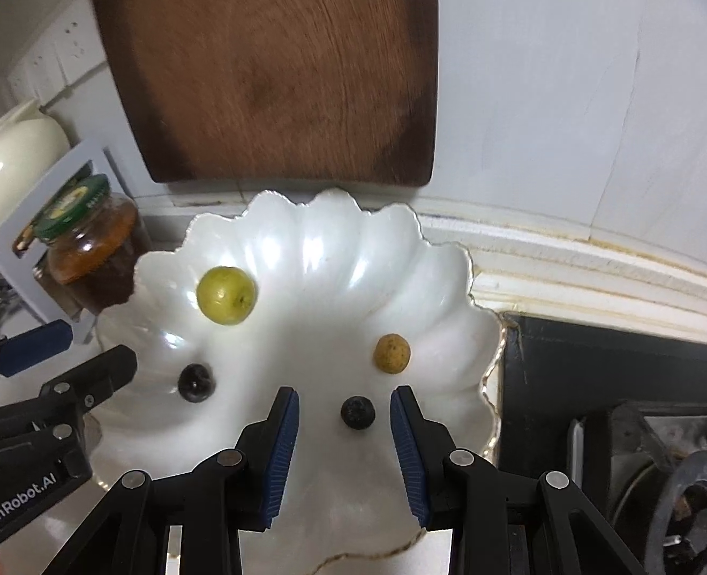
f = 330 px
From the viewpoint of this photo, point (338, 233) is 0.279 m away.
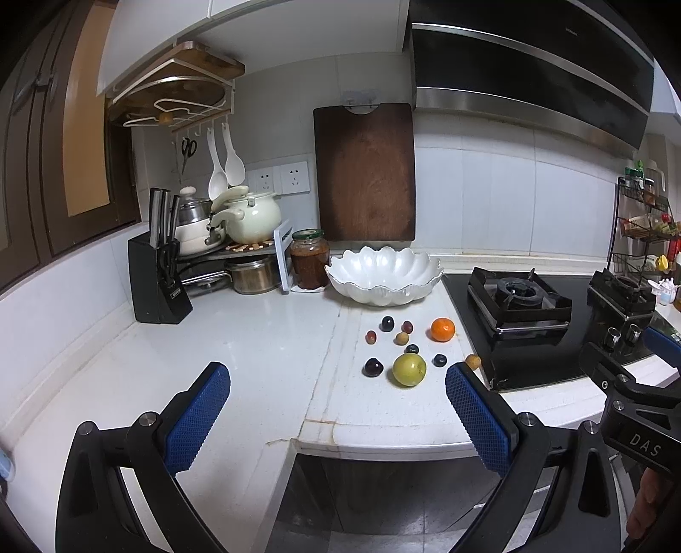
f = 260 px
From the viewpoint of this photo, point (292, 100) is 0.602 m away.
